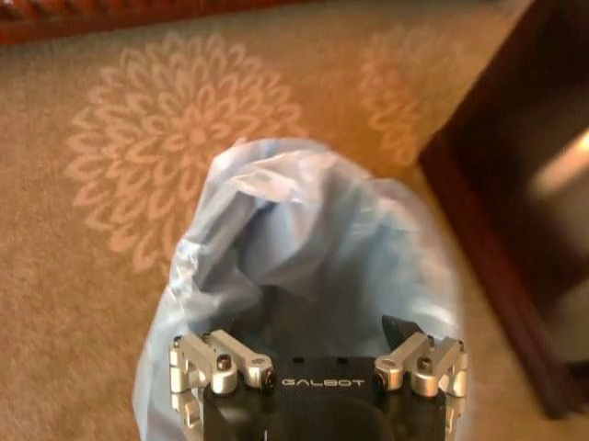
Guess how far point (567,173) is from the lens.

45.6 centimeters or so.

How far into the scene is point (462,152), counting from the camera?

Around 58.9 centimeters.

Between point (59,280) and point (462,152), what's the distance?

Roughly 72.5 centimeters in a straight line.

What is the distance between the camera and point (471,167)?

Point (471,167) sits about 57.8 centimeters away.

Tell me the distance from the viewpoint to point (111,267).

About 47.9 centimeters.

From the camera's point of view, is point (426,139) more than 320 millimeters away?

Yes.

